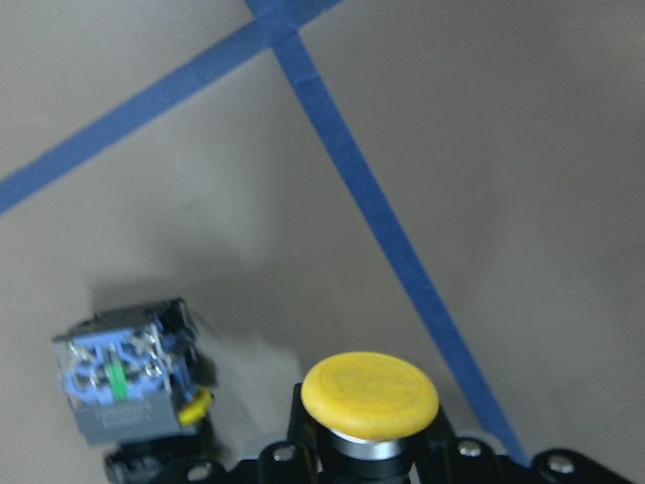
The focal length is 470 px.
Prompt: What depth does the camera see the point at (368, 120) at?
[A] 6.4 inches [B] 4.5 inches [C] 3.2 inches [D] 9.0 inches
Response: A

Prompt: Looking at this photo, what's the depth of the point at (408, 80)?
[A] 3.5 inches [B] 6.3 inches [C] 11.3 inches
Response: B

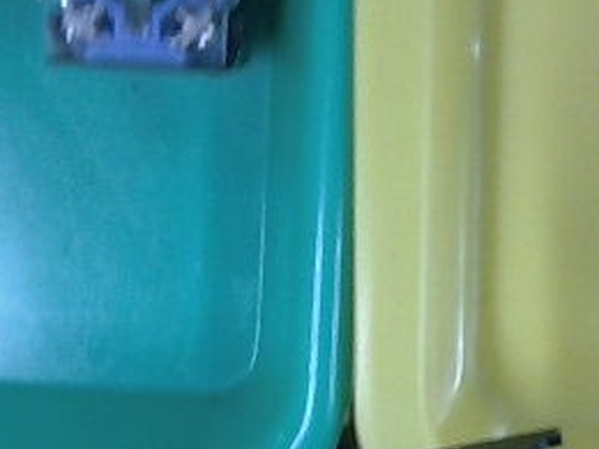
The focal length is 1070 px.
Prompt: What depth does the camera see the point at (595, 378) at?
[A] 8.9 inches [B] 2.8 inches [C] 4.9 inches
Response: A

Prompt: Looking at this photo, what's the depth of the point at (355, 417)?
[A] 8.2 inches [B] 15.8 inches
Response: A

